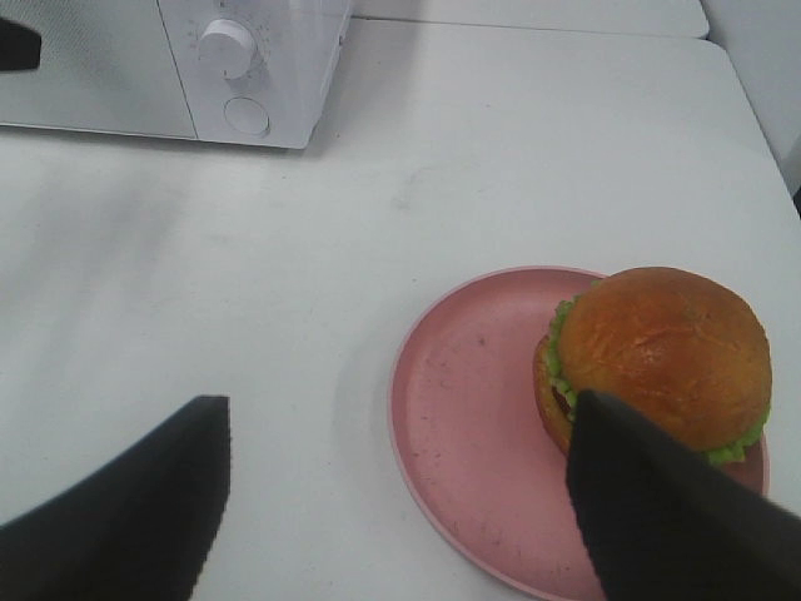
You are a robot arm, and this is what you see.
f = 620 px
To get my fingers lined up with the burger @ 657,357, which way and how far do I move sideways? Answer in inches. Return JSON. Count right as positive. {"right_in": 4.7}
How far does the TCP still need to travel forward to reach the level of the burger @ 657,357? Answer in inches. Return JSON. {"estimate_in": 5.9}
